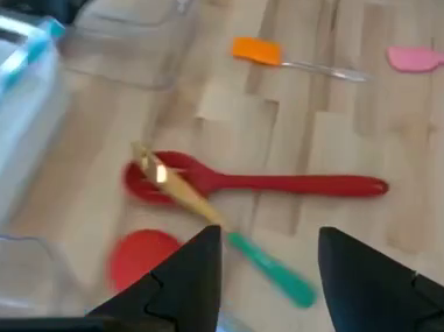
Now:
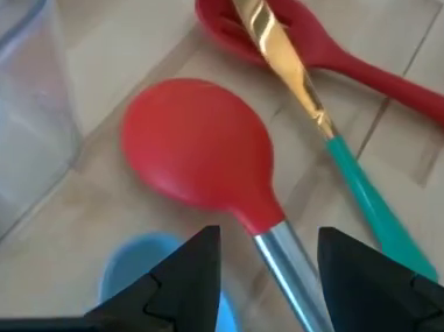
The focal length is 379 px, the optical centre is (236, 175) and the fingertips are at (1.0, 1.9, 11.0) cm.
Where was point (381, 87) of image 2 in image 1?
[251, 187]
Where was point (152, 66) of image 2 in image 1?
[109, 231]
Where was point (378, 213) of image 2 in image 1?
[270, 269]
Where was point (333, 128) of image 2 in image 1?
[229, 228]
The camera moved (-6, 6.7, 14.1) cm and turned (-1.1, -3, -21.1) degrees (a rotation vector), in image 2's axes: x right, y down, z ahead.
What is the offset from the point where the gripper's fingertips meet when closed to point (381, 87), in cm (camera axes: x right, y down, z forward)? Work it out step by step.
Same point in image 1: (251, 187)
Lens distortion: small
Without the rotation = (251, 187) rotated by (1.1, 3, 21.1) degrees = (266, 188)
Parallax in x = 266 − 381 = -115 px
Pixels from centre = 266 − 236 = 30 px
Depth = (focal length × move right − pixels from centre × move ahead) / parallax = (379 × (-6) − 30 × 14.1) / (-115) = (-2274 − 423) / (-115) = -2697 / (-115) = 23.5 cm
Right of the camera = (x − centre x) × depth / focal length = (381 − 236) × 23.5 / 379 = 9.0 cm
Down from the camera = (y − centre y) × depth / focal length = (87 − 175) × 23.5 / 379 = -5.5 cm
Offset = (right, down, depth) − fingertips = (9.0, -5.5, 23.5) − (1.0, 1.9, 11.0) = (8.0, -7.4, 12.5) cm
Would the fingertips close on that exact spot? no
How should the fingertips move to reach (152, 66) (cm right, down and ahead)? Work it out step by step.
Same point in image 1: (109, 231)
Lens distortion: small
Without the rotation = (109, 231) rotated by (1.1, 3, 21.1) degrees = (120, 178)
Parallax in y = 178 − 66 = 112 px
Pixels from centre = 178 − 175 = 3 px
Depth = (focal length × move down − pixels from centre × move ahead) / parallax = (379 × 6.7 − 3 × 14.1) / 112 = (2539.3 − 42.3) / 112 = 2497 / 112 = 22.3 cm
Right of the camera = (x − centre x) × depth / focal length = (152 − 236) × 22.3 / 379 = -4.9 cm
Down from the camera = (y − centre y) × depth / focal length = (66 − 175) × 22.3 / 379 = -6.4 cm
Offset = (right, down, depth) − fingertips = (-4.9, -6.4, 22.3) − (1.0, 1.9, 11.0) = (-5.9, -8.3, 11.3) cm
Would the fingertips close on that exact spot? no
